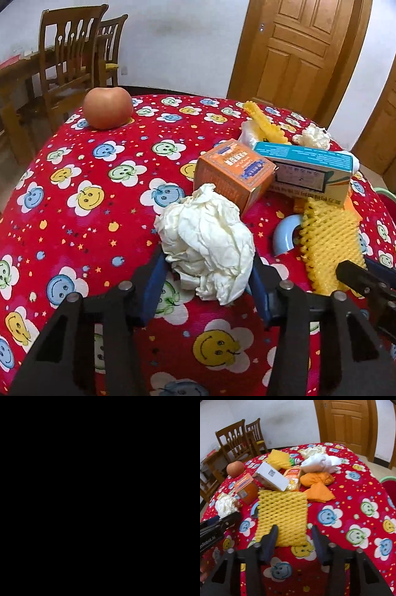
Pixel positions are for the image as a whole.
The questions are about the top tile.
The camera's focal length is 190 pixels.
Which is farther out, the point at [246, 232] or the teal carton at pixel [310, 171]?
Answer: the teal carton at pixel [310, 171]
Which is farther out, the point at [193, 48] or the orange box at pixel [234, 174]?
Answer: the point at [193, 48]
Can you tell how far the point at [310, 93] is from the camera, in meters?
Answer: approximately 1.331 meters
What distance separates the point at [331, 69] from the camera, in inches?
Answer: approximately 41.8 inches
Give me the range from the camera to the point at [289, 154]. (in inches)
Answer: approximately 5.3 inches
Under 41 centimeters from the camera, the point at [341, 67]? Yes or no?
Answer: no
